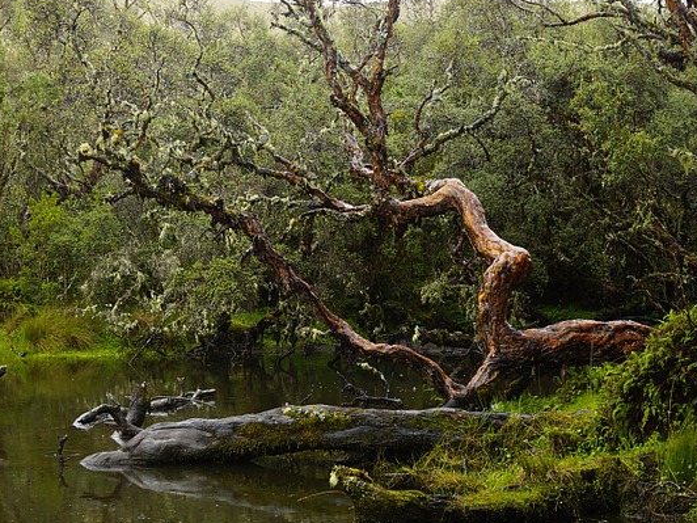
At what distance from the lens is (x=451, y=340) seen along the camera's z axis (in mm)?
19225

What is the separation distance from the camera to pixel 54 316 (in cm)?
2622

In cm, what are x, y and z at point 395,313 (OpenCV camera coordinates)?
(109, 118, 2277)

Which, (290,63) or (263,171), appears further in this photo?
(290,63)

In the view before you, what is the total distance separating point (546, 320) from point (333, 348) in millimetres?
5411

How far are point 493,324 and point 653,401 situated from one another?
11.1 ft

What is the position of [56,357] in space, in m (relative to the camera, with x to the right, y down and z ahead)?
(-6.88, 2.28, 25.13)

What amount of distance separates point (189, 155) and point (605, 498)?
932 cm

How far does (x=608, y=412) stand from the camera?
9.67 m

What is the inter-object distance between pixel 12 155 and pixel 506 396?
20.8m

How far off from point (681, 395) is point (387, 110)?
1405 centimetres

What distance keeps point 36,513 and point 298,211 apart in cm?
794

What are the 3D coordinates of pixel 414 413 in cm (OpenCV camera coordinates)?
(71, 159, 1054)

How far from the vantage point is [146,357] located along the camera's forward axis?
23926 millimetres

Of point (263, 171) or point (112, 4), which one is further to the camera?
point (112, 4)

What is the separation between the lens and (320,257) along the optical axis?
21.1m

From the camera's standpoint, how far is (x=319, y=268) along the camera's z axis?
835 inches

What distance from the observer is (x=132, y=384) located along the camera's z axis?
19.8 metres

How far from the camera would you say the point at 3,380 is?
21.2 meters

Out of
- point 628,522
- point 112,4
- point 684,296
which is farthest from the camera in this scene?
point 112,4

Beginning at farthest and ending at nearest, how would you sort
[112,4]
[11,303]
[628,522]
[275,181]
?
[112,4], [11,303], [275,181], [628,522]

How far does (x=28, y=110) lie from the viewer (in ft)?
96.6
